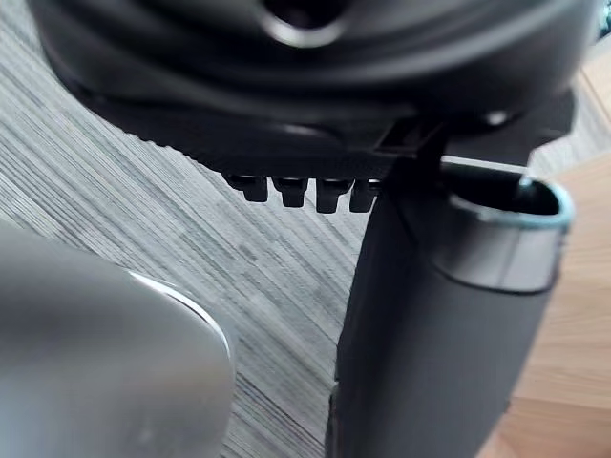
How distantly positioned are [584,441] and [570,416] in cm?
6.7

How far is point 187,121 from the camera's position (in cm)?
5.1

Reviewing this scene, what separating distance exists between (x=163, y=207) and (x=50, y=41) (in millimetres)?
574

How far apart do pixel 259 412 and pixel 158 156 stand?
0.54 m

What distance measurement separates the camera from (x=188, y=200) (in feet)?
1.89

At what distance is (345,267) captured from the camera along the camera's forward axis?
0.73 m

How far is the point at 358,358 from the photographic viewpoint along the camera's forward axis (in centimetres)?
6.1

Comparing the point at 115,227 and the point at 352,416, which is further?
the point at 115,227

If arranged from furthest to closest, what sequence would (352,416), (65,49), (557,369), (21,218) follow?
(557,369), (21,218), (352,416), (65,49)

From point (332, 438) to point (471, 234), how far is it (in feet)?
0.23

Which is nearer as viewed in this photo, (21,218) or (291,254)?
(21,218)

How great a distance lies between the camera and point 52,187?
47.3cm

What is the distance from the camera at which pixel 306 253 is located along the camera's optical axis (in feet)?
2.24

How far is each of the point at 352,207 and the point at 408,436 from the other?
9.1 cm

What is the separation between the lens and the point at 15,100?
0.47 m

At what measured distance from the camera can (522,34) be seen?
0.115 feet

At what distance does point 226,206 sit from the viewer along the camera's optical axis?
613 mm

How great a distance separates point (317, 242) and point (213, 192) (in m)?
0.27

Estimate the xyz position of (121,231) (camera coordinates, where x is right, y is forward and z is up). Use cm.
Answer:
(-35.0, 50.8, 2.3)

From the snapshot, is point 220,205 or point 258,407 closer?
point 258,407

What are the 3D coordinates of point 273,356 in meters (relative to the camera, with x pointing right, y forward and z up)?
(-0.091, 0.587, -0.232)

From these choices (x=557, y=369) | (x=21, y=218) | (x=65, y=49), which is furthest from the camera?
(x=557, y=369)

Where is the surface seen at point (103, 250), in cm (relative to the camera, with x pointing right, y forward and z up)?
(-36.8, 48.8, -1.1)
